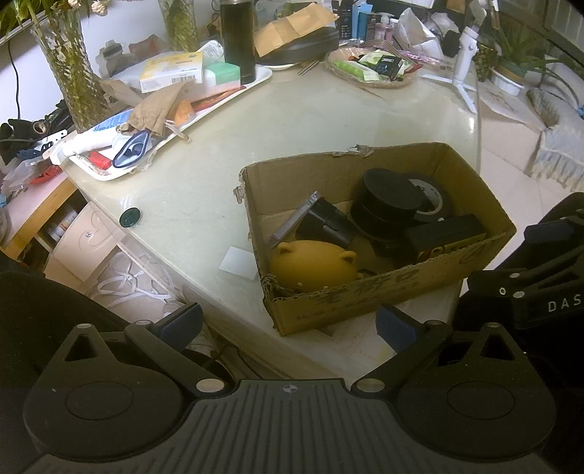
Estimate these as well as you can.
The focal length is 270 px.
Input: What's the depth to the table at (x=292, y=124)? A rough figure will do.
Output: 404 mm from the camera.
Input: What's the depth to the spot at (x=146, y=302)? A rough figure will do.
Output: 698 mm from the camera.
Input: What's the depth to the spot at (x=446, y=342)? A rough figure will do.
Output: 79 mm from the camera.
Input: What's the depth to the spot at (x=184, y=45)? A rough figure will do.
Output: 442 mm from the camera.
Input: What's the depth to the spot at (x=402, y=126)? A rough figure will do.
Output: 408 mm from the camera.
Input: What's the depth to the spot at (x=325, y=189)? A rough figure will do.
Output: 276 mm from the camera.
